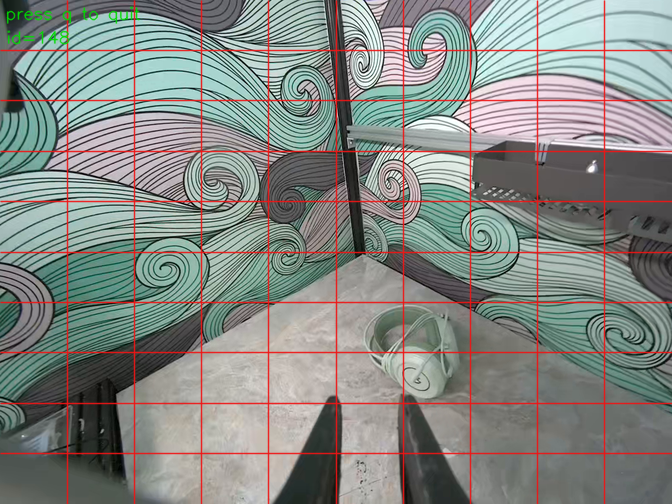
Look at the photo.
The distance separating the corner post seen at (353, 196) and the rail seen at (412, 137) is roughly 330 mm.
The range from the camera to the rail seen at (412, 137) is 647 mm.
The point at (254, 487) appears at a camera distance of 465 mm.
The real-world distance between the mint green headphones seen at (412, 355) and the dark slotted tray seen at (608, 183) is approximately 363 mm.
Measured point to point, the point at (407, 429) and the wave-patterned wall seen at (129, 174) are 717 mm apart.
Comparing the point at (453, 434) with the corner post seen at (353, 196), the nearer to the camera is the point at (453, 434).
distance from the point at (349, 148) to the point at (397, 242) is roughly 312 mm
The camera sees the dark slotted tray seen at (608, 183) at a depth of 288 mm.
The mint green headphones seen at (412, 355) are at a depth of 492 mm.
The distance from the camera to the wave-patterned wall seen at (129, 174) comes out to 620 mm.
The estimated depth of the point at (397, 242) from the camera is 875 mm.
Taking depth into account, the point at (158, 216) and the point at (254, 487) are 532 mm apart.
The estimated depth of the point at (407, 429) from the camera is 79 mm.
